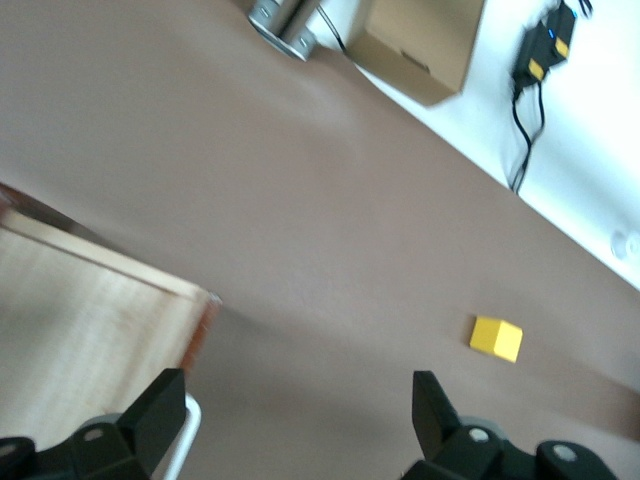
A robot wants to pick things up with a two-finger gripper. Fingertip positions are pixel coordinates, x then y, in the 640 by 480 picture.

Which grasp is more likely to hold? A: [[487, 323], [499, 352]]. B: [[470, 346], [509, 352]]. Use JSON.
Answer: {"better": "B", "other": "too_narrow"}

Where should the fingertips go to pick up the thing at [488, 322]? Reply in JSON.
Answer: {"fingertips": [[485, 316], [501, 359]]}

